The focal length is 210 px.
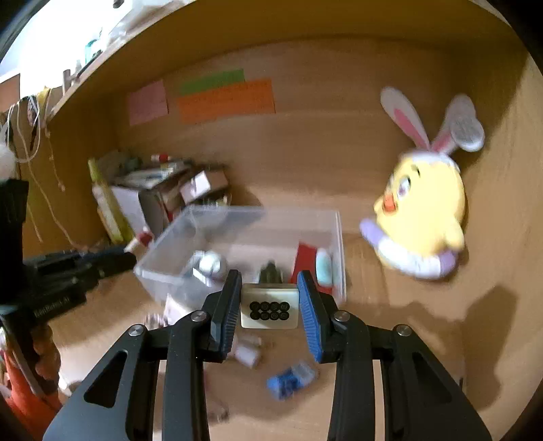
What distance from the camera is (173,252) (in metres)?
0.309

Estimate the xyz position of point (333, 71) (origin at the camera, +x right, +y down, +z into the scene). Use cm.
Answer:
(10.2, -24.2, 25.2)

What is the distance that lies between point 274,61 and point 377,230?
306mm

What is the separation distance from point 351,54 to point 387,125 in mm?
131

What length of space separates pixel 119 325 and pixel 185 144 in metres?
0.377

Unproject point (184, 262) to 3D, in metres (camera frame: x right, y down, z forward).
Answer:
(-0.142, 0.064, 0.332)

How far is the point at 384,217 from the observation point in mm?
255

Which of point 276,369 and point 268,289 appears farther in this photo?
point 276,369

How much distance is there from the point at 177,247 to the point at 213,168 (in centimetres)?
16.7

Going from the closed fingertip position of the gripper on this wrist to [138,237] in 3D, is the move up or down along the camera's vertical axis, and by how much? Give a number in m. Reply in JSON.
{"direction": "up", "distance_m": 0.025}

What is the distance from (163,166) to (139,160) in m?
0.155

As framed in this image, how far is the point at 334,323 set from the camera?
0.243 ft

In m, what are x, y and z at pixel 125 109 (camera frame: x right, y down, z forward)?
(-0.371, -0.301, 0.387)

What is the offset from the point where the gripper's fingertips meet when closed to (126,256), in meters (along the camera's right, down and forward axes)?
(-0.129, -0.008, 0.027)

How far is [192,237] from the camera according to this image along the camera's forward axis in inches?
14.33

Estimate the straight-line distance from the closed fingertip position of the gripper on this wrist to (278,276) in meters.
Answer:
0.133

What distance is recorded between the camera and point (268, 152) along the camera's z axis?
0.372 meters

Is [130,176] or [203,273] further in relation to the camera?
[130,176]

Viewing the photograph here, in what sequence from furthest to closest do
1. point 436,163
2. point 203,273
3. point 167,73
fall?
point 167,73 > point 203,273 > point 436,163

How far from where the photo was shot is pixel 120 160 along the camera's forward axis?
1.402 feet

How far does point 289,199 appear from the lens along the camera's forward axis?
41.4 centimetres

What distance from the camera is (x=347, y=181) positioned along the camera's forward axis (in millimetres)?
356

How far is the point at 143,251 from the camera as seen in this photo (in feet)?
0.583

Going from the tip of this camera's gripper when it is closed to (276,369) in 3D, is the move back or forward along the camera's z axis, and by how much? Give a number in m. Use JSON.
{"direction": "forward", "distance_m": 0.061}

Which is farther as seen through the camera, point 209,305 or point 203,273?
point 203,273

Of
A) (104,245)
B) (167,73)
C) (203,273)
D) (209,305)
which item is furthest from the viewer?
(104,245)

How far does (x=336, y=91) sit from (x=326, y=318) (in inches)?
12.91
